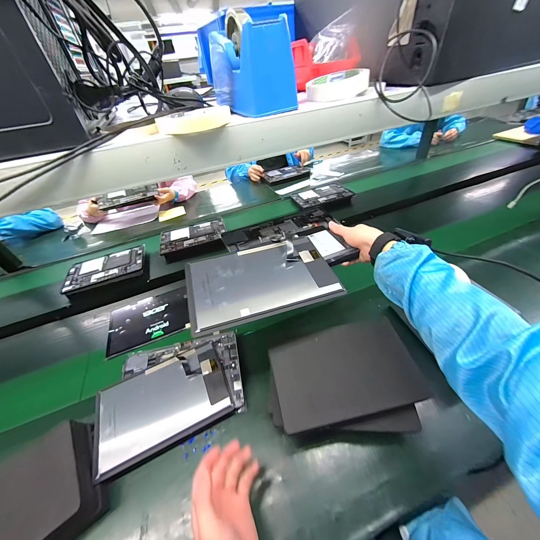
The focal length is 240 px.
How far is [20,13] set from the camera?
0.678 feet

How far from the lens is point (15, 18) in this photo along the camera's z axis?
20.5 cm

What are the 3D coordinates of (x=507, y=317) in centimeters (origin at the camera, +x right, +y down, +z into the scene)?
(26.7, 5.4, 26.4)

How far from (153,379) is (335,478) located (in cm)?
39.1

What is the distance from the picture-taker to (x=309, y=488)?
385 millimetres

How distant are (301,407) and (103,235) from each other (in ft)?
3.98

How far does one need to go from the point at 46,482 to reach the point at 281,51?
691 mm

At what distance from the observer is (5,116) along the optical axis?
0.23 meters

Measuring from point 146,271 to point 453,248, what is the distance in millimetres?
1491

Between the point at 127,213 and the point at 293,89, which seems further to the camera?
the point at 127,213

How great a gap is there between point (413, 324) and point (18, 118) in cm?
53.7

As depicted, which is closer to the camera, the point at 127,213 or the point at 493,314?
the point at 493,314

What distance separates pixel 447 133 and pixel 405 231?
5.350 feet

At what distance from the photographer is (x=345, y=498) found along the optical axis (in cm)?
37.2

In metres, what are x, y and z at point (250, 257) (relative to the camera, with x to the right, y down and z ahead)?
(-0.037, -0.025, 0.452)

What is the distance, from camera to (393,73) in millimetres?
401

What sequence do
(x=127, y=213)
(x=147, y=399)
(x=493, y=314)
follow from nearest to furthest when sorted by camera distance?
(x=493, y=314), (x=147, y=399), (x=127, y=213)

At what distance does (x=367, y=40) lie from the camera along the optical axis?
42.6cm

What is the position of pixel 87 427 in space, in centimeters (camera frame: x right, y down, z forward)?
(-35.6, 30.7, 45.8)

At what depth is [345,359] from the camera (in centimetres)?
41.9

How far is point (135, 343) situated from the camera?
60.9 centimetres

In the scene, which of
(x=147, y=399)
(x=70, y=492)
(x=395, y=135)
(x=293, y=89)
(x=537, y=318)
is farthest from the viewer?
(x=395, y=135)

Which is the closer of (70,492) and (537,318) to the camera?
(70,492)
